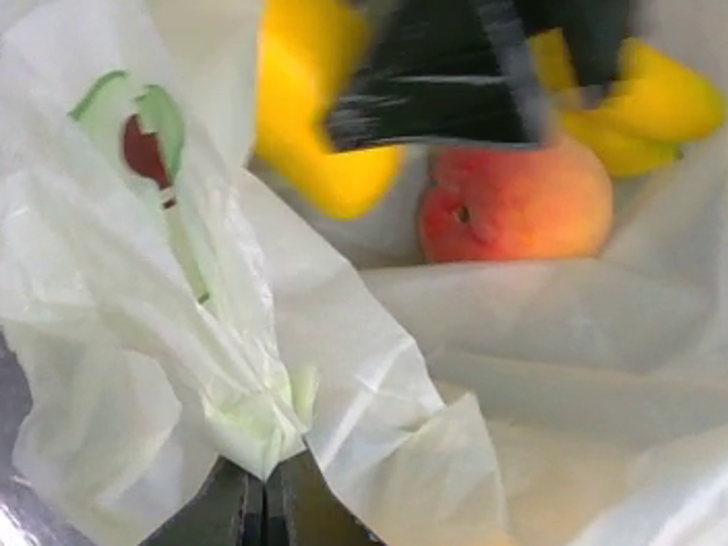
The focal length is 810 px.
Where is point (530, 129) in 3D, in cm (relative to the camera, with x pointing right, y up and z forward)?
(4.8, 4.1, 24.7)

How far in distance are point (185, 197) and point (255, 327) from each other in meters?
0.025

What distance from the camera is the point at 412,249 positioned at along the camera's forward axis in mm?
380

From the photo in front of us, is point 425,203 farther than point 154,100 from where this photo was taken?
Yes

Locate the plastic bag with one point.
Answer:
[123,259]

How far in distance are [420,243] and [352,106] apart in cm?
10.8

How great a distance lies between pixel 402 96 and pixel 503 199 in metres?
0.088

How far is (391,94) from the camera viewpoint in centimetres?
26.1

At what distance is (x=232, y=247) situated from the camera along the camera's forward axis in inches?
5.34

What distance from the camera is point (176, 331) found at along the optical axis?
127mm

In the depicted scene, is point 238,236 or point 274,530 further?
point 238,236

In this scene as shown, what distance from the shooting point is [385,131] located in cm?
27.1

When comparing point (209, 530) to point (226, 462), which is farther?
point (226, 462)

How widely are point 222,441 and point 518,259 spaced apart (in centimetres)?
22.6

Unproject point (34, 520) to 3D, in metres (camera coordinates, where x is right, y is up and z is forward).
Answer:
(-0.139, -0.104, 0.321)

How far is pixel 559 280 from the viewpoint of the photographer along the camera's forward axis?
32.0cm

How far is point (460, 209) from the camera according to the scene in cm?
34.4

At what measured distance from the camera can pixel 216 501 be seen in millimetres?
101
